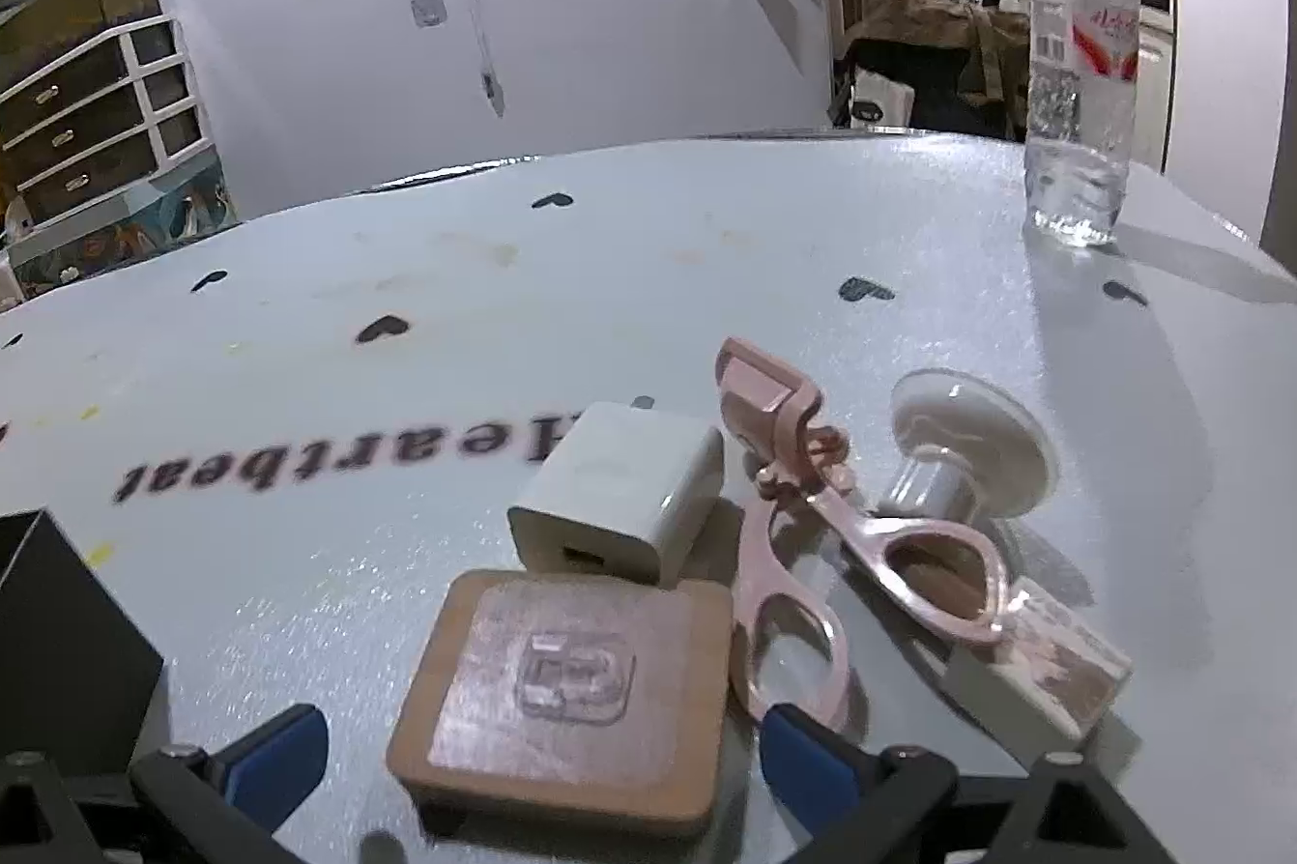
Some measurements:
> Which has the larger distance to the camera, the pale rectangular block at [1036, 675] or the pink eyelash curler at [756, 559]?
the pink eyelash curler
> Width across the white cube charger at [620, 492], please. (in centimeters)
roughly 5 cm
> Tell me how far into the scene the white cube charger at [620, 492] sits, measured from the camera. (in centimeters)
roughly 19 cm
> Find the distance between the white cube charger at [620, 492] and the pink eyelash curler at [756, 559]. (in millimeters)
roughly 40 mm
